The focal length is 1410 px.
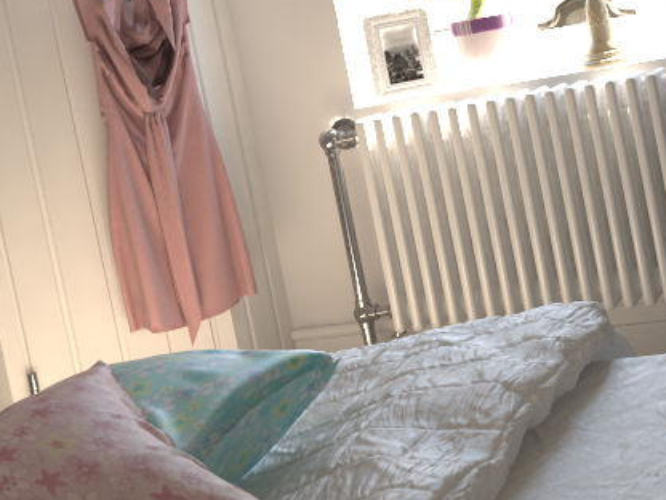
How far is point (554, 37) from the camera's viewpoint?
3.52 meters

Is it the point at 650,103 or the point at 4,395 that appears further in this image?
the point at 4,395

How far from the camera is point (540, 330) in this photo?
5.41ft

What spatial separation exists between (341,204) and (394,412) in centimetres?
201

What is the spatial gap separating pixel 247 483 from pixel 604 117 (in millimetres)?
1835

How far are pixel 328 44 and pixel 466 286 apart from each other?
2.30 feet

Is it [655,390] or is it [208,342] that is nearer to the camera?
[655,390]

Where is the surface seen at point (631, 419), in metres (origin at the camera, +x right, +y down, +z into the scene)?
(0.31, 0.18, 1.50)

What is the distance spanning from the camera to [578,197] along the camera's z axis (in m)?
3.23

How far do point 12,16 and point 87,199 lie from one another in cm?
45

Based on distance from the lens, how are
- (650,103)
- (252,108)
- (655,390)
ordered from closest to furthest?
(655,390) < (650,103) < (252,108)

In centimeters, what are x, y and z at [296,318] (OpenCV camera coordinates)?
(-9, 17, 374)

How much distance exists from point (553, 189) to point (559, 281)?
0.69ft

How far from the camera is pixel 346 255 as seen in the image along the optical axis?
11.9 ft

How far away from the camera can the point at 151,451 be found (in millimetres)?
1230

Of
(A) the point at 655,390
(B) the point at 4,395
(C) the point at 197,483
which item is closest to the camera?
(C) the point at 197,483

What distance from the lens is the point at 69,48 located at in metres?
3.29

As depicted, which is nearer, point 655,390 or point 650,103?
point 655,390

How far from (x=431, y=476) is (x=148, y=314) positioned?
2.09 m

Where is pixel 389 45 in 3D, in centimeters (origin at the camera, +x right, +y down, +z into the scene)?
(14, -51, 352)

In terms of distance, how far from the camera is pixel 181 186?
339 centimetres

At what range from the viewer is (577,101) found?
3139 mm

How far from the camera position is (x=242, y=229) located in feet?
11.3
